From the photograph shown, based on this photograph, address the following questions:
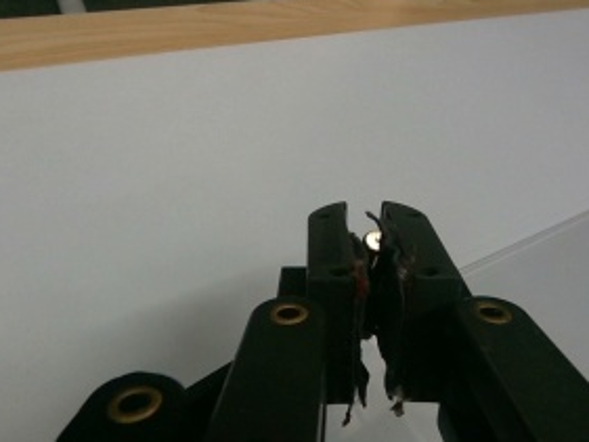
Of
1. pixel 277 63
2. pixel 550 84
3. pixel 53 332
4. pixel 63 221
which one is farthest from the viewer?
pixel 550 84

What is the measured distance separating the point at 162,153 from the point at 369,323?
0.130 m

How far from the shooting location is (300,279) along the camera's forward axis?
0.294ft

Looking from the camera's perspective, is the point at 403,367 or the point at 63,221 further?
the point at 63,221

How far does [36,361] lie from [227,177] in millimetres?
92

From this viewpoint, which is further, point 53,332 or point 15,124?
point 15,124

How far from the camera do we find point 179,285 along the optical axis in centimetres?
15.2

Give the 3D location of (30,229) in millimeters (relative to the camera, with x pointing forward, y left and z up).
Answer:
(158, 89, -3)

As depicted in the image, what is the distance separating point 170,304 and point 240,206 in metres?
0.048

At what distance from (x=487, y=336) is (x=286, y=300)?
0.106ft

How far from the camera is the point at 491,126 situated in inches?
9.40

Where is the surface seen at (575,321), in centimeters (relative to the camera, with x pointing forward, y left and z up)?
(16.4, -10.6, -3.8)

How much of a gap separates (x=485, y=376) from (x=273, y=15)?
1.013 feet

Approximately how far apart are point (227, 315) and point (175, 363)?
0.022m

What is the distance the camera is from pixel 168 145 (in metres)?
0.194

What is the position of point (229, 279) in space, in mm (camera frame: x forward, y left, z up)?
(156, 22, -20)

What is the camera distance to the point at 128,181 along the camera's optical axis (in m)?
0.178

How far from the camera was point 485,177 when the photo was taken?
21.1 centimetres

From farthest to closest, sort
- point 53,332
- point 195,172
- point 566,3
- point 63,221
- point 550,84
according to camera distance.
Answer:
1. point 566,3
2. point 550,84
3. point 195,172
4. point 63,221
5. point 53,332

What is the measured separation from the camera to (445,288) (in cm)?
7.7

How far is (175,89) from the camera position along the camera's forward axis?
0.717 feet

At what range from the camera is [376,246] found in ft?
0.306

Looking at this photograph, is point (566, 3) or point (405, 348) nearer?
point (405, 348)
